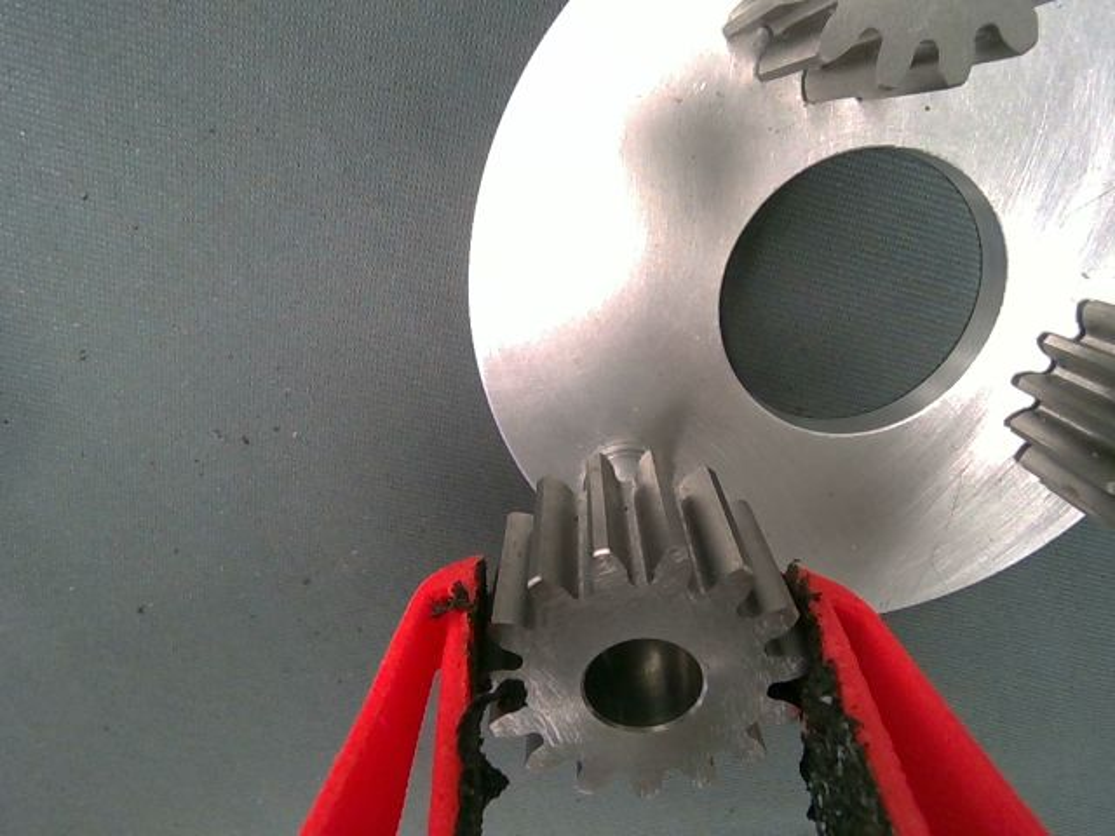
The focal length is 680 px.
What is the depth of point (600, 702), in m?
0.085
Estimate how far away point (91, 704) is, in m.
0.161
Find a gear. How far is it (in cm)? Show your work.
Pixel: (643, 669)
Endpoints: (648, 453), (648, 793)
Apparent size = 793 − 453 = 340 px
Physical size ≈ 4.5 cm
Distance = focal length × physical size / apparent size = 680 × 4.5 / 340 = 9.0 cm
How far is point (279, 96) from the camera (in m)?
0.113
